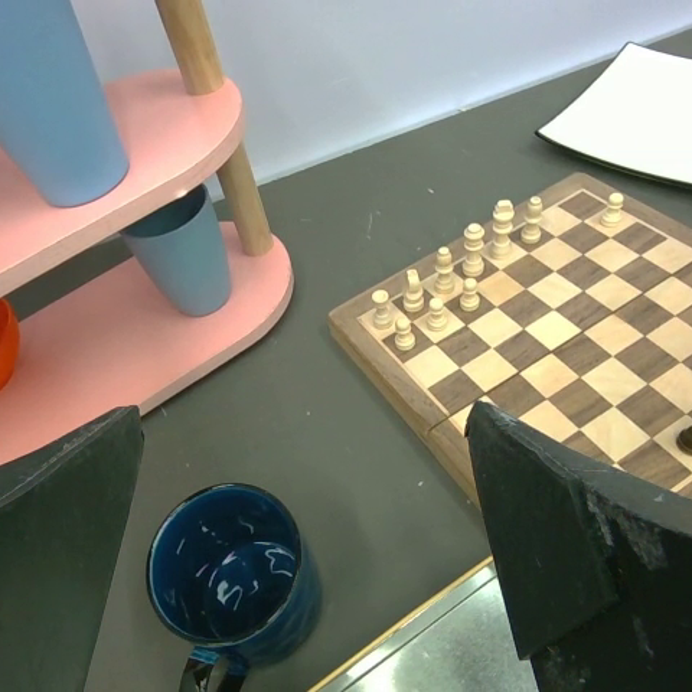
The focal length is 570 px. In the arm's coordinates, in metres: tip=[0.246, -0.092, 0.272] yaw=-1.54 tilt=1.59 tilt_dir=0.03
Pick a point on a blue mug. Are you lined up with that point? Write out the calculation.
Blue mug: pixel (231, 567)
Spot straight below the gripper: (382, 635)
Gap right in the picture ≈ -0.097 m
Gap up in the picture ≈ 0.051 m
Picture right, in the arm's axes = (cos(yaw), sin(yaw)) = (cos(-1.54), sin(-1.54)) = (0.031, -1.000)
Picture up, in the arm's axes = (-sin(yaw), cos(yaw)) = (1.000, 0.031)
Move = gap right * picture right + gap up * picture up = -0.097 * (0.031, -1.000) + 0.051 * (1.000, 0.031) = (0.048, 0.099) m
New position = tip + move = (0.246, -0.092) + (0.048, 0.099) = (0.294, 0.007) m
Distance to move = sqrt(0.048^2 + 0.099^2) = 0.110 m
Lined up (within 0.02 m)? 0.110 >= 0.02, so no
